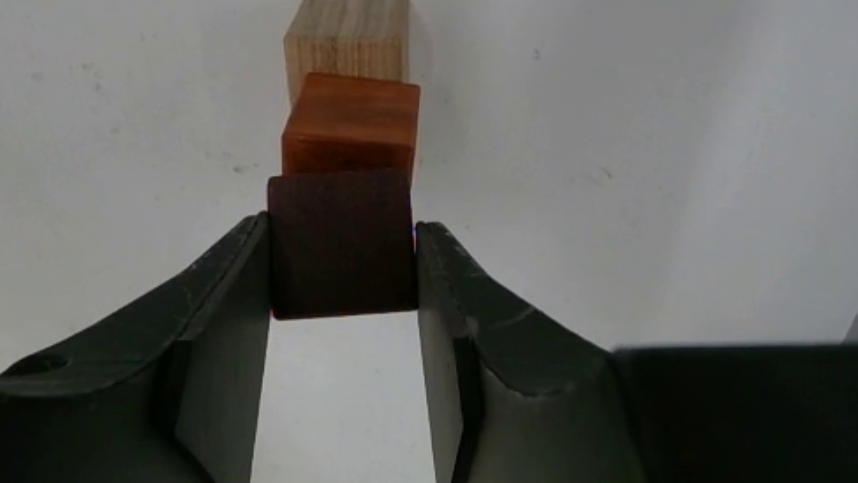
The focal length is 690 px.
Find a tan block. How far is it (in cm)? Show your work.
Location: (349, 39)
Opposite edges: (284, 52), (407, 52)
Size in pixels = 407 - 284 = 123 px
Physical size: about 3.1 cm
Distance from the camera = focal length * physical size / size in pixels = 690 * 3.1 / 123 = 17.4 cm
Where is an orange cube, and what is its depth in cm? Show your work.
Location: (353, 129)
Opposite edges: (288, 123), (417, 131)
Size in pixels = sqrt((417 - 288)^2 + (131 - 123)^2) = 129 px
Physical size: about 2.9 cm
Distance from the camera = focal length * physical size / size in pixels = 690 * 2.9 / 129 = 15.5 cm
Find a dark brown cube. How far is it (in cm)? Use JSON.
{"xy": [342, 228], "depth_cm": 14.8}
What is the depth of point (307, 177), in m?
0.151
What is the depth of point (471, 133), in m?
0.215
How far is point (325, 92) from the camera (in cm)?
16.5
